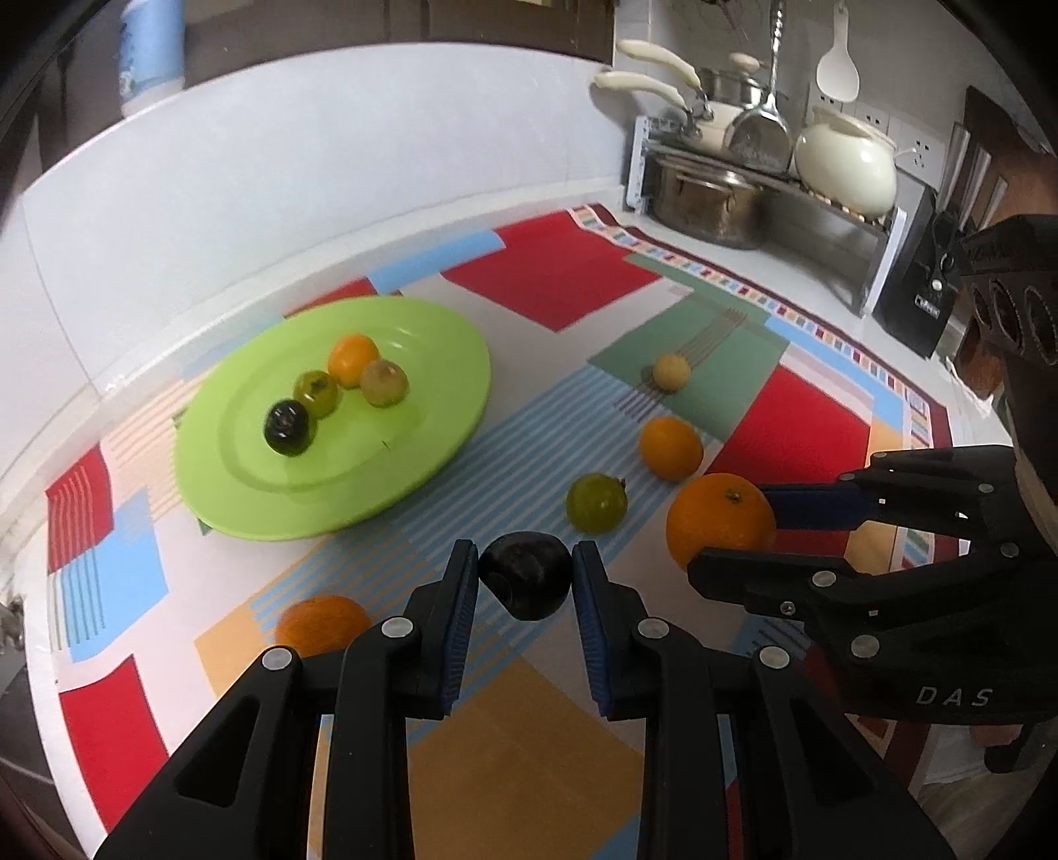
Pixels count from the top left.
1. To lose sight of the green plate at <369, 455> as quickly as possible by panning, which way should the camera go, left or right?
right
2. Suppose a depth-based mist overlay is applied to the picture. Which of the green fruit at <596, 500> or the dark fruit at <527, 568> would be hidden more by the mist?
the green fruit
